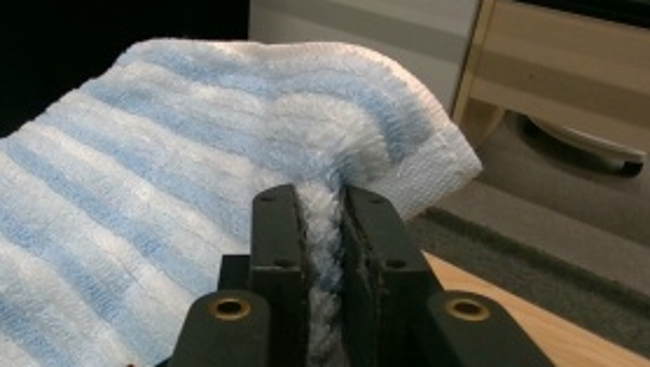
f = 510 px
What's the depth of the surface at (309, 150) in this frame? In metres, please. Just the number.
0.118

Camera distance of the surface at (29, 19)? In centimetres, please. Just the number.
115.0

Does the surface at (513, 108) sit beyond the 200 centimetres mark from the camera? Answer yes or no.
no

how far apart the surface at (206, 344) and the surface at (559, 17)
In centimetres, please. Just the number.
134.0

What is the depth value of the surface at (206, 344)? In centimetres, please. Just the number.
6.0

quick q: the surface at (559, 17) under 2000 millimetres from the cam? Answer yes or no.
yes

